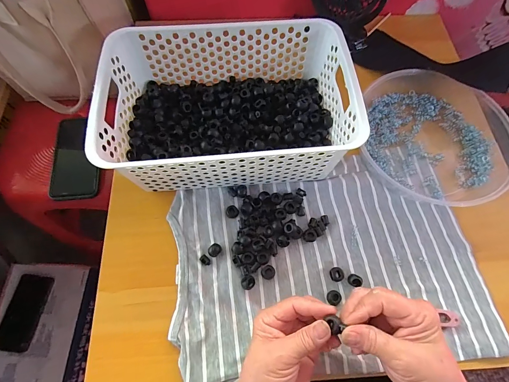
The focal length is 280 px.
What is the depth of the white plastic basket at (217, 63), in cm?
38.1
